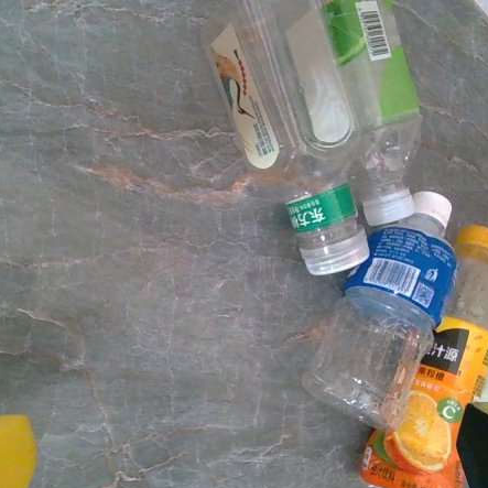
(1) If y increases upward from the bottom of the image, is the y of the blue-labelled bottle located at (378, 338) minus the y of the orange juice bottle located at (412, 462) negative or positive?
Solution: Positive.
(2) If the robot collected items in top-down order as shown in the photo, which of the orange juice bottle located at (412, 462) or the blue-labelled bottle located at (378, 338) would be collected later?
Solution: The orange juice bottle.
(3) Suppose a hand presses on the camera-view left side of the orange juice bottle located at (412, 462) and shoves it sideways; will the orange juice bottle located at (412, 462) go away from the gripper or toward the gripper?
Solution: Away from the gripper.
